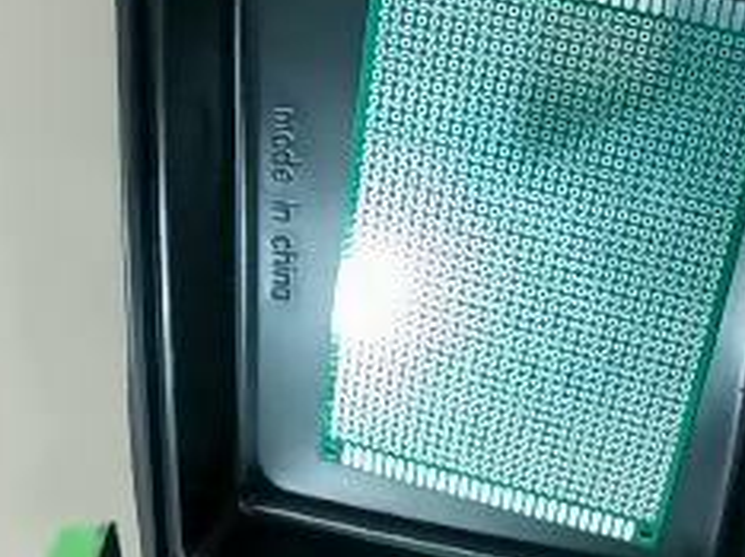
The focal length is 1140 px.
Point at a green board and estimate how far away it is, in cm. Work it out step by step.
Location: (561, 116)
Edge pixels: (350, 207), (726, 278)
Size in pixels = √((726 - 350)² + (278 - 207)²) = 383 px
Physical size ≈ 7.9 cm
Depth = focal length × physical size / size in pixels = 1140 × 7.9 / 383 = 23.5 cm
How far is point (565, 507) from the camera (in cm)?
24.9
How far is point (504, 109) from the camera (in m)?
0.223
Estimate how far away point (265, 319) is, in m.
0.253
